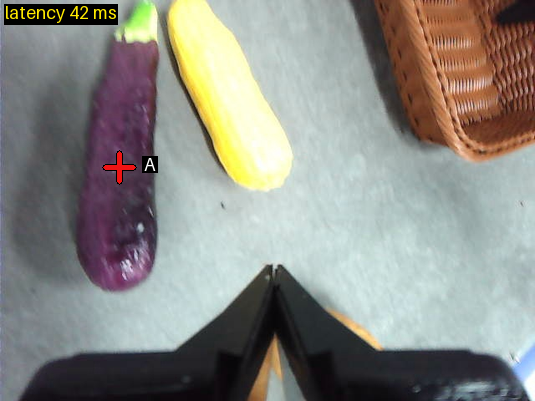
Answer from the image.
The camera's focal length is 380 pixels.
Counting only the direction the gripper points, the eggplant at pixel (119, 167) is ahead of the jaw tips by 8.3 cm.
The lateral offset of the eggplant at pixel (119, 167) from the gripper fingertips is 8.3 cm to the left.
